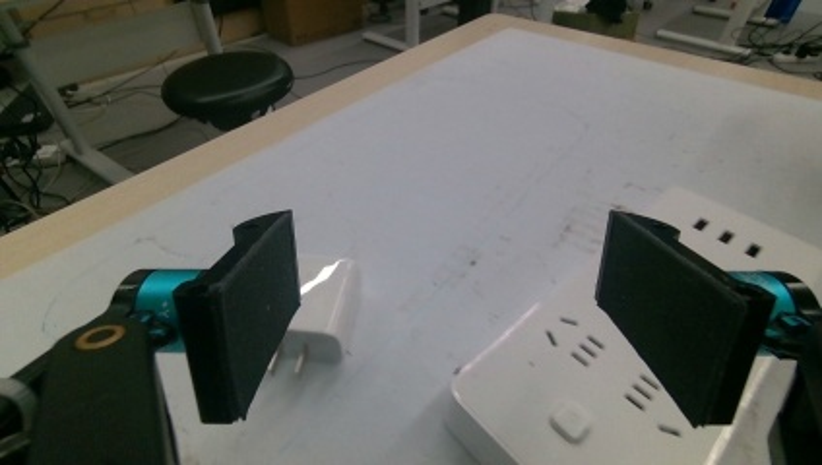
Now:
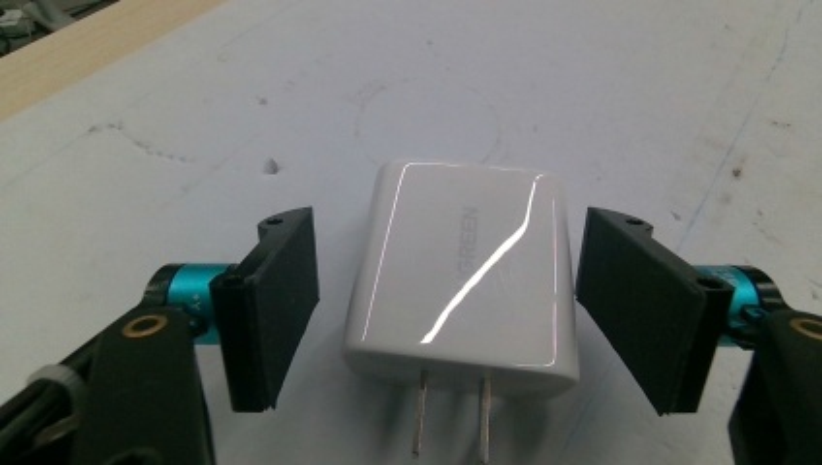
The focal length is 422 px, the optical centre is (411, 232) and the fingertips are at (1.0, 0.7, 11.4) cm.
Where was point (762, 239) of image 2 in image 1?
[474, 294]
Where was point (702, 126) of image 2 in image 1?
[463, 240]
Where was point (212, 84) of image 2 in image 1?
[206, 217]
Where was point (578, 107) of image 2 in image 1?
[401, 229]
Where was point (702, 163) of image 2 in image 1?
[457, 258]
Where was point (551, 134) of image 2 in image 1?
[382, 244]
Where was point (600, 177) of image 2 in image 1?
[400, 265]
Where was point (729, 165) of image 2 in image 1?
[470, 259]
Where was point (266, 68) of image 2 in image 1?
[238, 209]
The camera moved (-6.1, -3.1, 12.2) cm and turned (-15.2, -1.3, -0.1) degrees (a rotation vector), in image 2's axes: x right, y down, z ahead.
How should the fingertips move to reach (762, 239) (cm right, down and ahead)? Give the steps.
Match in image 1: (474, 294)
Lens distortion: small
Without the rotation = (474, 294) rotated by (15.2, 1.3, 0.1) degrees = (484, 182)
Shift in x = 484 − 762 = -278 px
Pixels from centre = 484 − 411 = 73 px
Depth = (focal length × move right − pixels from centre × move ahead) ÷ shift = (422 × (-6.1) − 73 × 12.2) ÷ (-278) = (-2574.2 − 890.6) ÷ (-278) = -3464.8 ÷ (-278) = 12.5 cm
Right of the camera = (x − centre x) × depth ÷ focal length = (762 − 411) × 12.5 ÷ 422 = 10.4 cm
Down from the camera = (y − centre y) × depth ÷ focal length = (239 − 232) × 12.5 ÷ 422 = 0.2 cm
From the fingertips = (right, down, depth) − fingertips = (10.4, 0.2, 12.5) − (1.0, 0.7, 11.4) = (9.4, -0.5, 1.1) cm
Between the fingers? no
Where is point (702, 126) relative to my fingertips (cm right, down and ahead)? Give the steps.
Match in image 1: (463, 240)
Lens distortion: small
Without the rotation = (463, 240) rotated by (15.2, 1.3, 0.1) degrees = (475, 126)
Shift in x = 475 − 702 = -227 px
Pixels from centre = 475 − 411 = 64 px
Depth = (focal length × move right − pixels from centre × move ahead) ÷ shift = (422 × (-6.1) − 64 × 12.2) ÷ (-227) = (-2574.2 − 780.8) ÷ (-227) = -3355 ÷ (-227) = 14.8 cm
Right of the camera = (x − centre x) × depth ÷ focal length = (702 − 411) × 14.8 ÷ 422 = 10.2 cm
Down from the camera = (y − centre y) × depth ÷ focal length = (126 − 232) × 14.8 ÷ 422 = -3.7 cm
From the fingertips = (right, down, depth) − fingertips = (10.2, -3.7, 14.8) − (1.0, 0.7, 11.4) = (9.2, -4.4, 3.4) cm
Between the fingers? no
